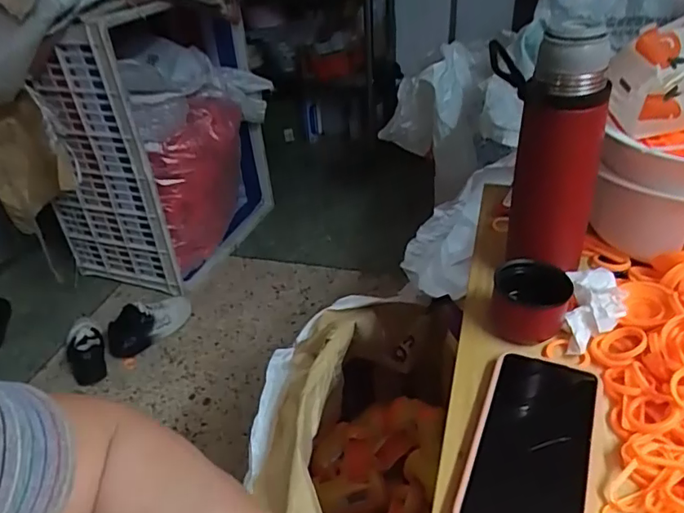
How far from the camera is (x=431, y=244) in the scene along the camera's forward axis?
112.6cm

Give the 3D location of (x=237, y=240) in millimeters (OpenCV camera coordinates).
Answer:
(-373, -57, 1968)

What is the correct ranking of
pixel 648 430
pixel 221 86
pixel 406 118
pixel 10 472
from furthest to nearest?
pixel 221 86 → pixel 406 118 → pixel 648 430 → pixel 10 472

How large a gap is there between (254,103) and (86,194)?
0.636m

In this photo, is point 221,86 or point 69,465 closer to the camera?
point 69,465

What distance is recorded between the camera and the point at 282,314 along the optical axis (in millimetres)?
1676

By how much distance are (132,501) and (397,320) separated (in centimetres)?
57.2

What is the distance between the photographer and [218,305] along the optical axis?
167.4 cm

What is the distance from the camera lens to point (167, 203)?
1.665 m

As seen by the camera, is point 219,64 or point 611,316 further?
point 219,64

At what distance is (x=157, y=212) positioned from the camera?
1607 mm

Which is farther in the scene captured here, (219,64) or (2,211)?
(219,64)

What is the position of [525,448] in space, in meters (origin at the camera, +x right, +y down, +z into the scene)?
(0.281, 0.295, 0.841)

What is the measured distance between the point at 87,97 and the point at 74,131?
5.08 inches

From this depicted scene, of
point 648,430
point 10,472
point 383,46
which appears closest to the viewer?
point 10,472

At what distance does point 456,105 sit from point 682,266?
1034 millimetres

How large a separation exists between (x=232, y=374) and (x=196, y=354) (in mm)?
149

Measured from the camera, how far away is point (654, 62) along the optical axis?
45.5 cm

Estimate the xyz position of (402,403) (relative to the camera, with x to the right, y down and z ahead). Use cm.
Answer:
(9.3, 22.4, 83.9)

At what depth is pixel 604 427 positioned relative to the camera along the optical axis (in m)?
0.409

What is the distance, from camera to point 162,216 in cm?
161.5

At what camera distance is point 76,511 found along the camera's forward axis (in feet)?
0.897

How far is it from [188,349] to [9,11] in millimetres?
950
